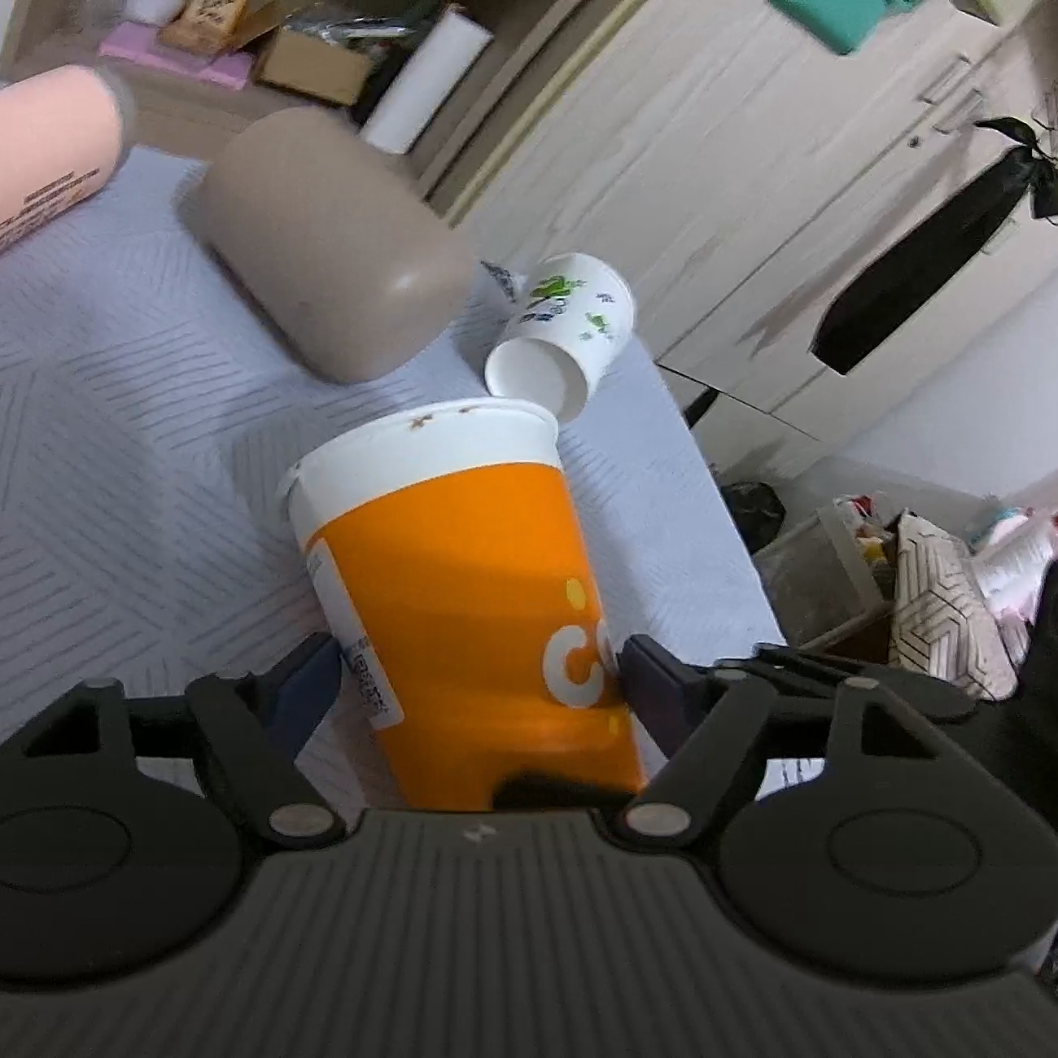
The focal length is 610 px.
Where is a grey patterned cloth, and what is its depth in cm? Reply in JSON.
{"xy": [21, 456], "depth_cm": 14.3}
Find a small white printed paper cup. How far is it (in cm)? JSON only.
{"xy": [562, 334], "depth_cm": 27.3}
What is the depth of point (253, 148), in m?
0.191
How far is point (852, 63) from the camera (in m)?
0.429
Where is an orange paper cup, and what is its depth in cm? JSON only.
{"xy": [461, 587], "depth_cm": 13.7}
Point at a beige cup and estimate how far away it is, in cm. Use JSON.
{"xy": [330, 245], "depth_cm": 19.6}
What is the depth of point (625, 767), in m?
0.139
